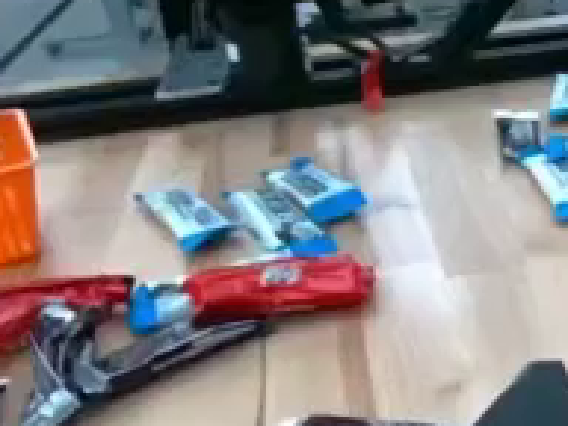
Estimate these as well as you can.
**Question:** how far between the spot at pixel <383, 362> and the spot at pixel <173, 211>
Measure in inches. Just the number.
**Answer:** 8.0

**Question:** how far between the spot at pixel <436, 270> and the spot at pixel <110, 93>
Measure in inches. Just the number.
**Answer:** 15.8

**Question:** how far between the spot at pixel <276, 39> and the spot at pixel <315, 344>
Measure in inches. Just the number.
**Answer:** 14.0

**Question:** If I'm looking through this camera, how far away is the spot at pixel <383, 362>? Measure in inches. Just the number.
**Answer:** 16.0

**Question:** Depth estimate for the spot at pixel <173, 211>, please. Measure in inches. Just the number.
**Answer:** 22.5

**Question:** what depth is the spot at pixel <110, 93> at
Measure in inches. Just the number.
**Answer:** 31.3

**Question:** Please report the distance between the lens and the spot at pixel <436, 270>. Measure in inches. Just the number.
**Answer:** 18.7

